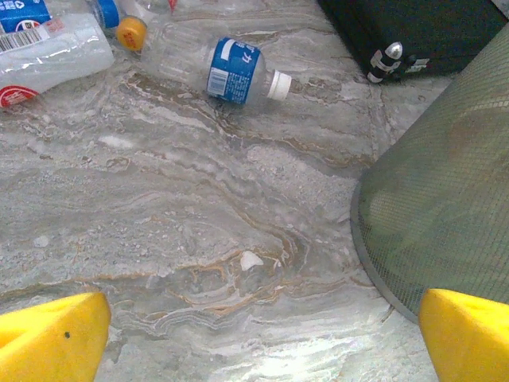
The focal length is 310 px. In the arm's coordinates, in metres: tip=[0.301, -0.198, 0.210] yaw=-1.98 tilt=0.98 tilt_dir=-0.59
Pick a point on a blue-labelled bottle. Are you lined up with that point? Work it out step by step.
Blue-labelled bottle: at (238, 73)
Where the gripper would land, going straight down: (202, 343)
Error right in the picture ≈ 0.009 m
Error up in the picture ≈ 0.250 m
Picture right, in the arm's axes = (cos(yaw), sin(yaw)) = (cos(-1.98), sin(-1.98)) = (-0.398, -0.917)
Picture up, in the arm's axes = (-sin(yaw), cos(yaw)) = (0.917, -0.398)
Move = error right × picture right + error up × picture up = 0.009 × (-0.398, -0.917) + 0.250 × (0.917, -0.398) = (0.226, -0.108) m
Goal = tip + move = (0.301, -0.198) + (0.226, -0.108) = (0.527, -0.306) m
Length of the move = √(0.226² + (-0.108)²) = 0.250 m
Lined up (within 0.02 m)? 0.250 ≥ 0.02, so no
